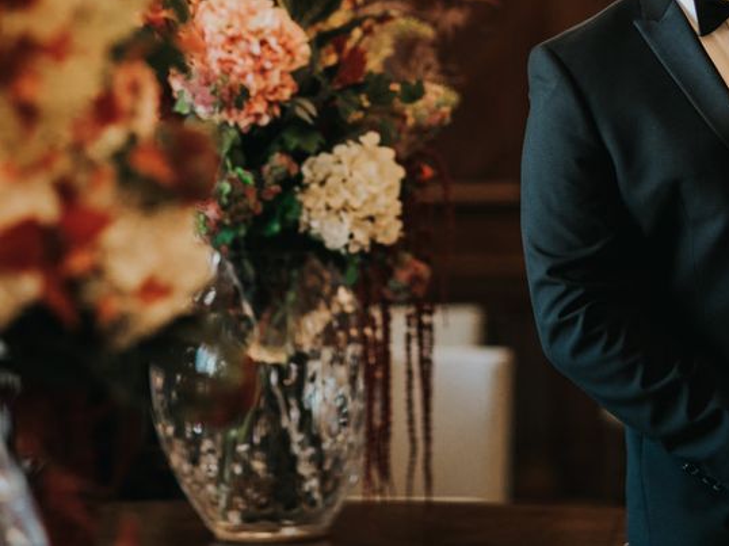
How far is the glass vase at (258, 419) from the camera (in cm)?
305.0
